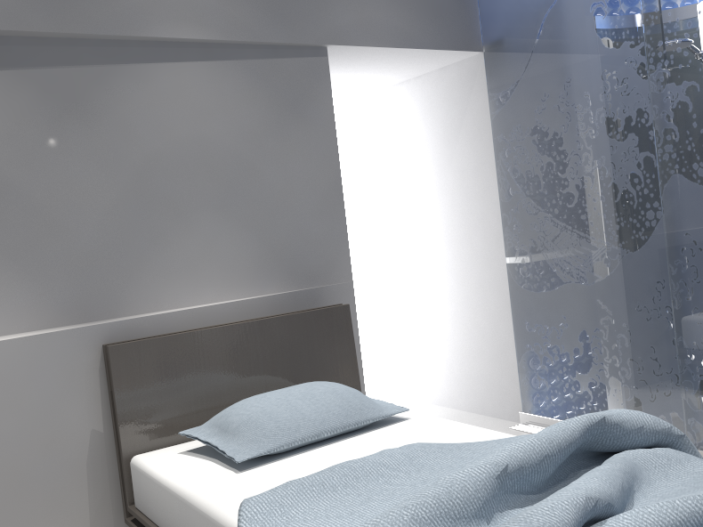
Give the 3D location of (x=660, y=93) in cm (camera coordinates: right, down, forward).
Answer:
(128, -70, 320)

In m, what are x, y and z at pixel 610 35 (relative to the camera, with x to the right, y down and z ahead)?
(1.14, -1.00, 3.41)

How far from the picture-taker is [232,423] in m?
2.71

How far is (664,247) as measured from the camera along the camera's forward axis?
3309 mm

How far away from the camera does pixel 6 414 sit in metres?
2.77

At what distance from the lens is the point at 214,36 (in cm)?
331

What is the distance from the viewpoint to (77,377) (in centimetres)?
292

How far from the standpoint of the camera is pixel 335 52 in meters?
3.80

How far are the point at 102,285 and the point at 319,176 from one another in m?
1.08

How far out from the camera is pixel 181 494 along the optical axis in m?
2.42

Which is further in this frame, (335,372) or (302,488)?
(335,372)

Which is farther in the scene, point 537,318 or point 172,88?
point 537,318

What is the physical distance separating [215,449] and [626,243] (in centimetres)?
199

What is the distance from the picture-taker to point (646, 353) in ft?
11.3

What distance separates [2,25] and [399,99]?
2.52 meters

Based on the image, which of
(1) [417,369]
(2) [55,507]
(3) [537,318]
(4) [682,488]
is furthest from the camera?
(1) [417,369]

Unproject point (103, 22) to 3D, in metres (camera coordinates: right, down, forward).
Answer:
(-0.96, -0.93, 3.06)

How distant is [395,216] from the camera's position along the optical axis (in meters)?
5.03

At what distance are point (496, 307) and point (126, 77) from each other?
7.43 ft

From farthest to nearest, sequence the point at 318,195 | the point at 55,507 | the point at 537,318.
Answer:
1. the point at 537,318
2. the point at 318,195
3. the point at 55,507

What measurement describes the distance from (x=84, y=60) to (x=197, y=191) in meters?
0.67

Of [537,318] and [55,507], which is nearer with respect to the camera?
[55,507]

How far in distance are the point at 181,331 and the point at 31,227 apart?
0.68m
